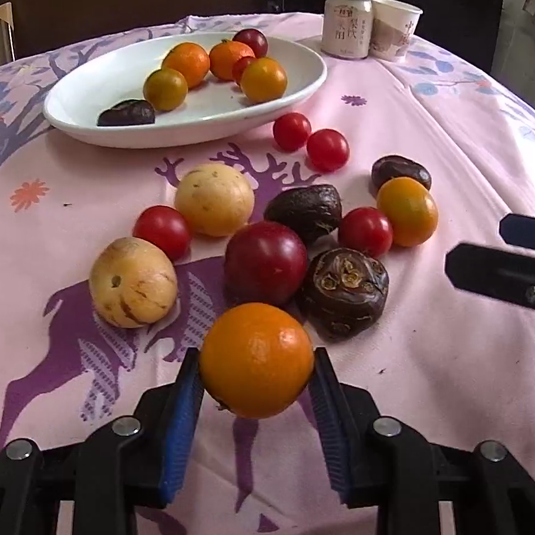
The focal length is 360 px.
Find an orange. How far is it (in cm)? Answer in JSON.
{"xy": [255, 359], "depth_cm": 9.9}
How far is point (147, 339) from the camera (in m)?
0.160
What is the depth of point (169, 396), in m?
0.088
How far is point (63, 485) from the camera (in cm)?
6.0
